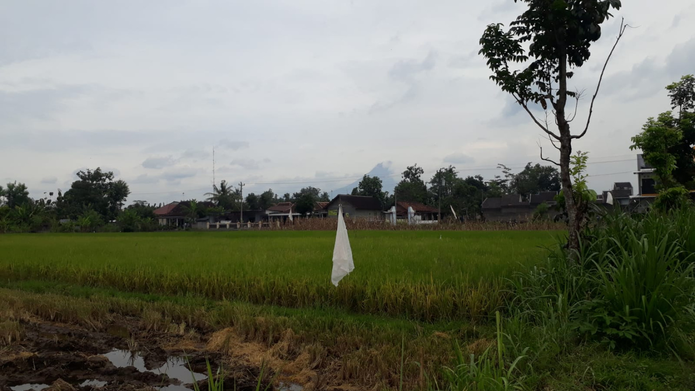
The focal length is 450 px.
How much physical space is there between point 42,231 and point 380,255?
120 ft

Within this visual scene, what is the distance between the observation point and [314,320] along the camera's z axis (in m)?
5.52

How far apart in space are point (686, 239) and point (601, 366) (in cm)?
292

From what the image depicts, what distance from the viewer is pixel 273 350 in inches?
190

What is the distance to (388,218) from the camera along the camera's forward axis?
151 ft

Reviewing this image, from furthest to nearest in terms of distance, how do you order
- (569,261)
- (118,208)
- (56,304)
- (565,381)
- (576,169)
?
(118,208) > (576,169) > (56,304) > (569,261) > (565,381)

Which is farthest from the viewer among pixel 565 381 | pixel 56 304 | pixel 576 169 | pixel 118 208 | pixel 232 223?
pixel 118 208

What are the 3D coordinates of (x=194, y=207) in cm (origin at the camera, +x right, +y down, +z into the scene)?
(-1545, 117, 4544)

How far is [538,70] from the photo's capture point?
5.91m

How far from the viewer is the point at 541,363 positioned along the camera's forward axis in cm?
371

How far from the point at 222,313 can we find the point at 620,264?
4764 mm

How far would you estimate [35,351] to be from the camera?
196 inches

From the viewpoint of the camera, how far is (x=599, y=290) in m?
4.61

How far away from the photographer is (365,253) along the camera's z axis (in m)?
10.3

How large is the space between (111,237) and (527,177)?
46927 mm

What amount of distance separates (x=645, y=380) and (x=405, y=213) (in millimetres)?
45789

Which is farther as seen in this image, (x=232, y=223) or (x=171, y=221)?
(x=171, y=221)

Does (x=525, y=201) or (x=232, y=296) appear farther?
(x=525, y=201)

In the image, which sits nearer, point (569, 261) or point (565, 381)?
point (565, 381)

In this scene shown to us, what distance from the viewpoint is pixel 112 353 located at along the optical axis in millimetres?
5090

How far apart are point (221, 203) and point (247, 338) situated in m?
50.8

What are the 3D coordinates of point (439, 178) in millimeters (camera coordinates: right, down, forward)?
(10549, -1914, 51406)

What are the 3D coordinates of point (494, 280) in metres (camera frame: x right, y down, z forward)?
(2.00, 1.16, 6.14)
